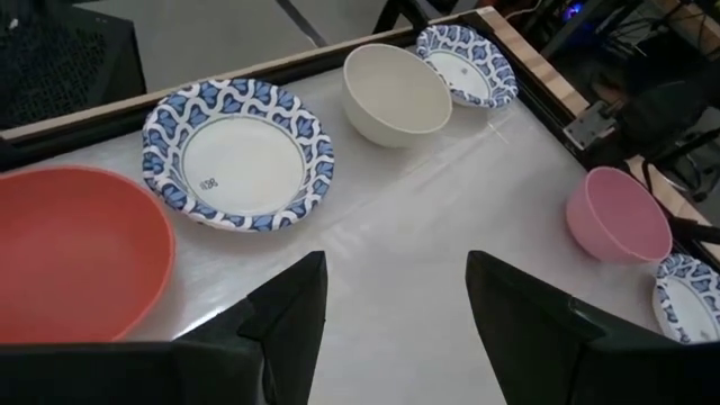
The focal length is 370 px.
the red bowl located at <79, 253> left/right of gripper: left
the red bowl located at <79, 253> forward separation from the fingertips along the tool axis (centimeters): 17.6
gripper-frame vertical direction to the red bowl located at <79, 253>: down
